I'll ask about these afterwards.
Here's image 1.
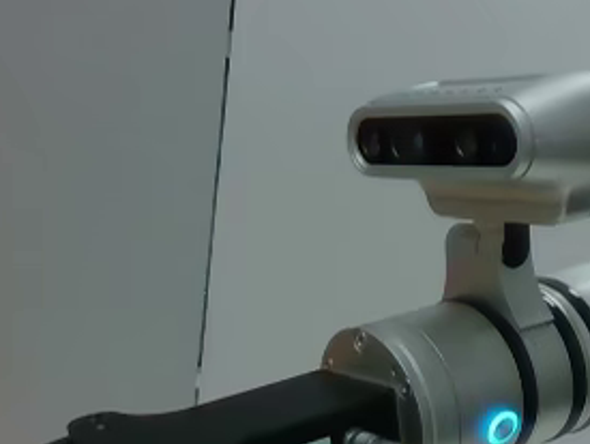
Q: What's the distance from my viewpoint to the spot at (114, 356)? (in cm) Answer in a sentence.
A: Measured from the camera, the spot at (114, 356) is 85.9 centimetres away.
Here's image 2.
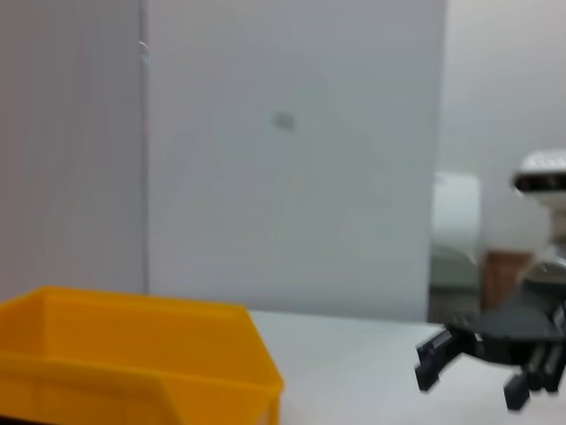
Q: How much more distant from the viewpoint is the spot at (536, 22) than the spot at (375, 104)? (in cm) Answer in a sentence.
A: From the camera, the spot at (536, 22) is more distant than the spot at (375, 104) by 144.4 centimetres.
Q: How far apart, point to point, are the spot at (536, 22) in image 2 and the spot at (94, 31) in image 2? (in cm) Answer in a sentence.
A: Between the spot at (536, 22) in image 2 and the spot at (94, 31) in image 2, the distance is 194.8 centimetres.
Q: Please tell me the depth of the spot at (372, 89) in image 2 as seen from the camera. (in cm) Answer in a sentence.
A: The spot at (372, 89) in image 2 lies at roughly 84.0 centimetres from the camera.
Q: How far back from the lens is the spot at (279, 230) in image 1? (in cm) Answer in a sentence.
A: The spot at (279, 230) in image 1 is at a depth of 96.1 centimetres.
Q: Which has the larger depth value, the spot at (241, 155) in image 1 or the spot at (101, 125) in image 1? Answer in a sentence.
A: Comparing how far the spot at (241, 155) in image 1 and the spot at (101, 125) in image 1 are from the camera, the farther is the spot at (241, 155) in image 1.
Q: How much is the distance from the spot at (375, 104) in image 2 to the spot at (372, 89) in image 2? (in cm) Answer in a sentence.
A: Taking depth into account, the spot at (375, 104) in image 2 and the spot at (372, 89) in image 2 are 1.9 centimetres apart.
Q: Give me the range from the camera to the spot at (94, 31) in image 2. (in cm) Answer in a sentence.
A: In camera coordinates, the spot at (94, 31) in image 2 has a depth of 75.6 centimetres.
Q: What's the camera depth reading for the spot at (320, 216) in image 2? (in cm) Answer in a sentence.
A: The spot at (320, 216) in image 2 has a depth from the camera of 87.6 centimetres.
